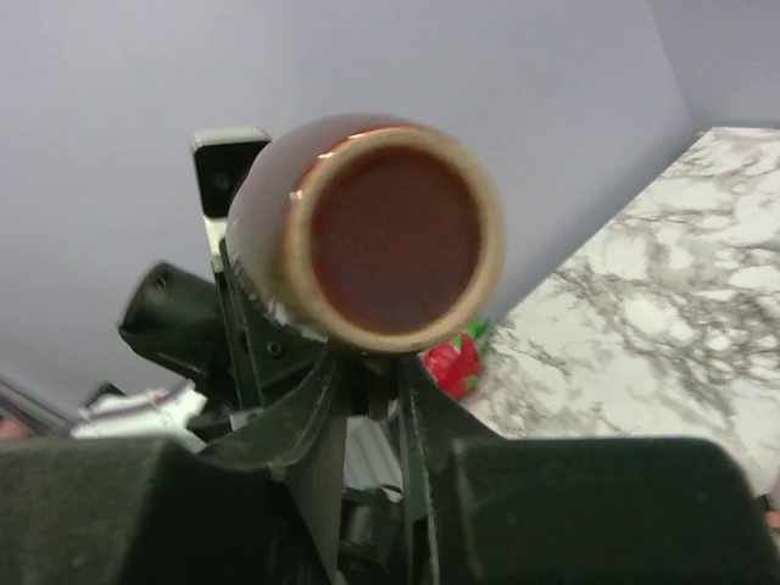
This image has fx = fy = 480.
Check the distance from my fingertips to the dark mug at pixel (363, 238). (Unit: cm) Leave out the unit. 6.6
